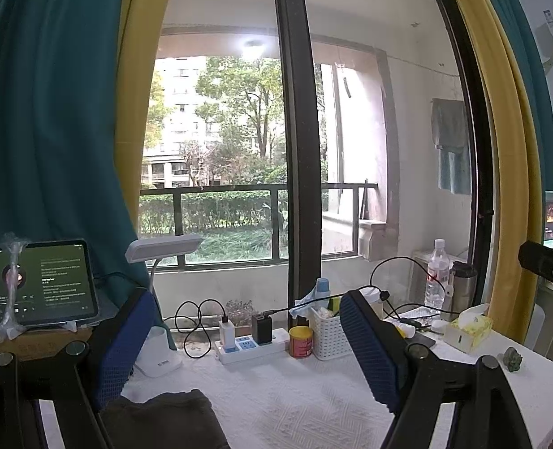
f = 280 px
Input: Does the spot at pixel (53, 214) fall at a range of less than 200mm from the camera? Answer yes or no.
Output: no
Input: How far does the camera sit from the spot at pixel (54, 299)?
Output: 390mm
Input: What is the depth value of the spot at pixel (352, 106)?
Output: 765mm
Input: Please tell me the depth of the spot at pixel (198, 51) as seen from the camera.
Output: 631mm
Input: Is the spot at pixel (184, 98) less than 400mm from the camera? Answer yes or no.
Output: no
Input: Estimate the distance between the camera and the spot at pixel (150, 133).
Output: 634mm
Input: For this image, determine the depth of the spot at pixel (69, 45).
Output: 350mm
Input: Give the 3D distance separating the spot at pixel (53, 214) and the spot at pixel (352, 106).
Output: 846mm
